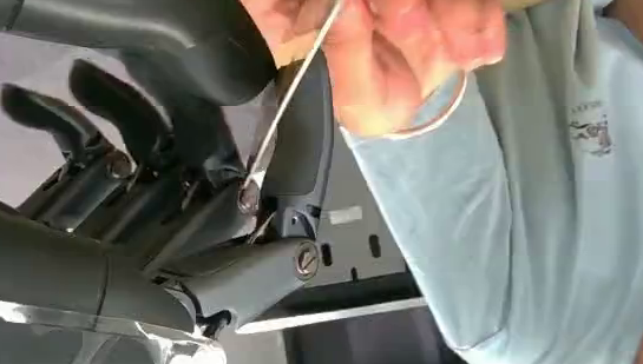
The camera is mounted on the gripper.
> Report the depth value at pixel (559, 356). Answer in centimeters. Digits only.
50.3
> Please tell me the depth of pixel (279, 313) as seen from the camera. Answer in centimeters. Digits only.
103.1
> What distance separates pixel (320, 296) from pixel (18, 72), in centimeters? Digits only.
147.0
